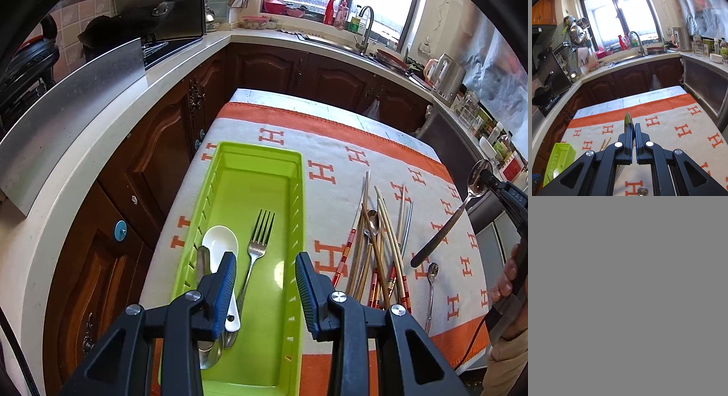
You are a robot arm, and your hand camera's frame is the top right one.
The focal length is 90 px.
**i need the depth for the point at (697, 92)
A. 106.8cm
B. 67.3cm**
B

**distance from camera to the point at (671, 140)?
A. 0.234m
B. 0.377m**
A

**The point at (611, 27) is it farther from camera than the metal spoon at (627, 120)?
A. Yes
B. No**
A

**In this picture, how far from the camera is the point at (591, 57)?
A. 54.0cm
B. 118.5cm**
B

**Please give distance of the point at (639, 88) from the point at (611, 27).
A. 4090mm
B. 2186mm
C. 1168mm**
C

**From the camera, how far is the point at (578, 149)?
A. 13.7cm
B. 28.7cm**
B

